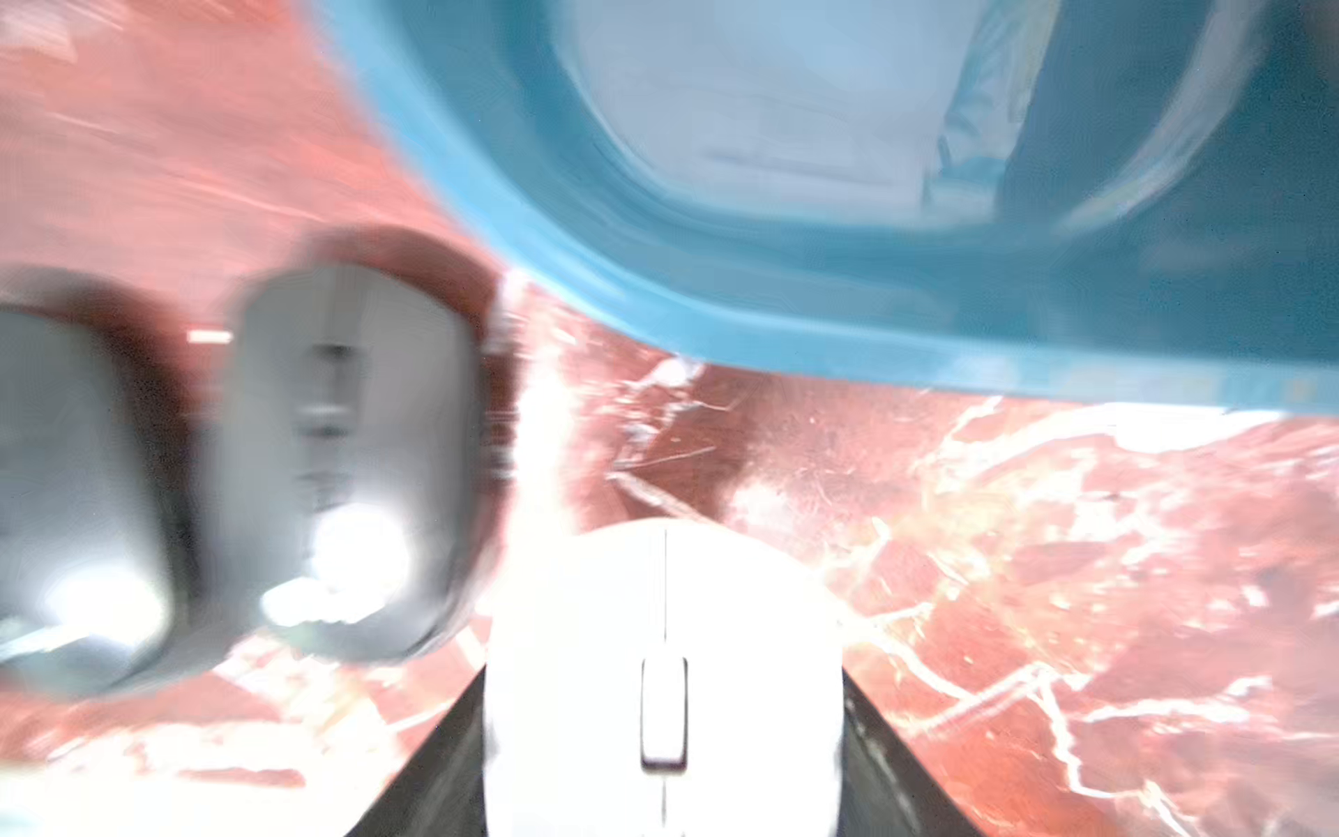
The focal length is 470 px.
How broad is the black mouse at pixel [341, 478] in millimetres? Return JSON.
Answer: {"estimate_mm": 57}
Along the viewing direction, how far away is the white mouse at pixel [662, 687] in millimetres? Return JSON.
Answer: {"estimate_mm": 68}
Give me the range from the camera to the black mouse at pixel [341, 478]. Answer in millimetres. Return JSON.
Answer: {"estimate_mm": 100}
